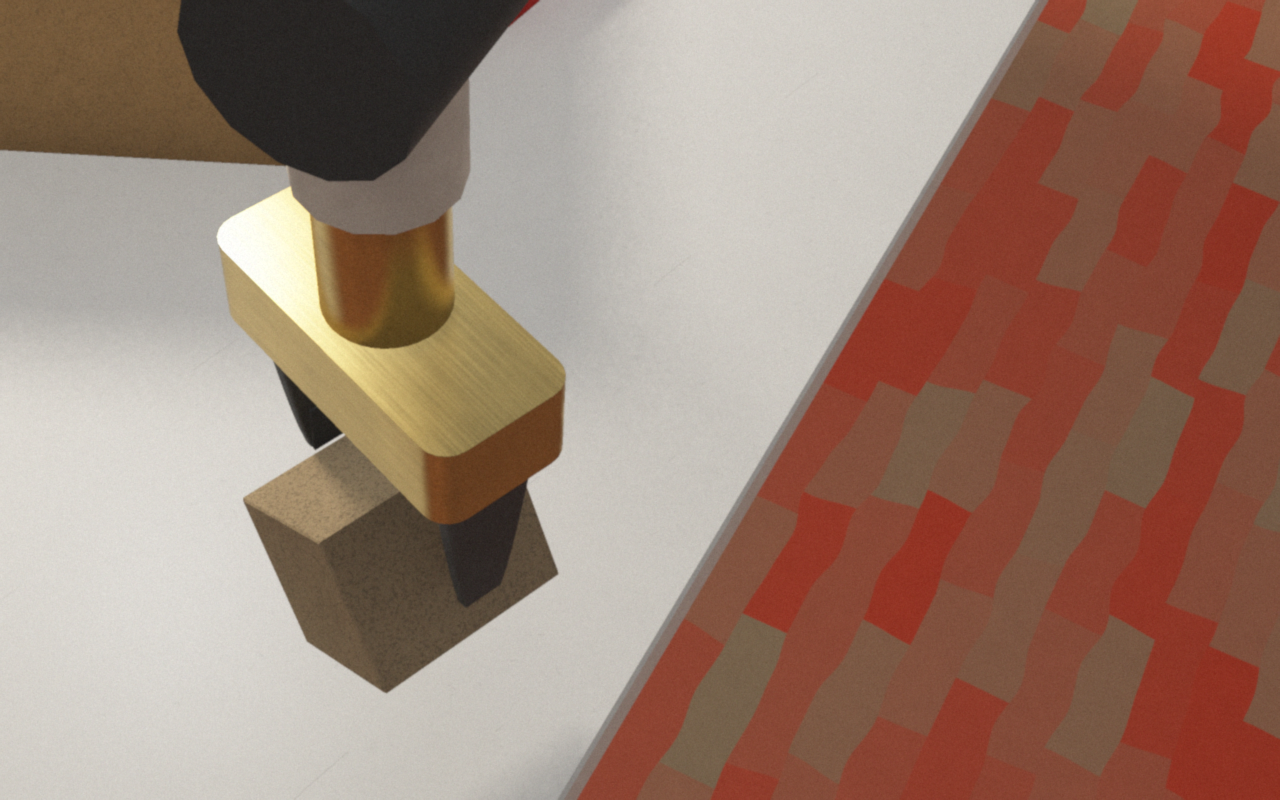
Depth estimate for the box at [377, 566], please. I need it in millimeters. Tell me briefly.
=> Somewhere near 715mm.
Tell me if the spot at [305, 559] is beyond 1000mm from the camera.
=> No.
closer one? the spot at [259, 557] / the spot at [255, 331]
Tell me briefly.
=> The spot at [255, 331] is closer.
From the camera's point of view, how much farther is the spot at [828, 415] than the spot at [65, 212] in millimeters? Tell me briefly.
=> 1089mm more distance.
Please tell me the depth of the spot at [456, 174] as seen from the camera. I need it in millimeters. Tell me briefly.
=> 585mm, roughly.
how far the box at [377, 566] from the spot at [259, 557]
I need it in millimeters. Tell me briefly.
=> Close to 177mm.
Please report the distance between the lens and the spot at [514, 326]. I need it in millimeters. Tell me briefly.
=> 647mm, roughly.
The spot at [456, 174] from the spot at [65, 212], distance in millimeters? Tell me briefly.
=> My estimate is 480mm.
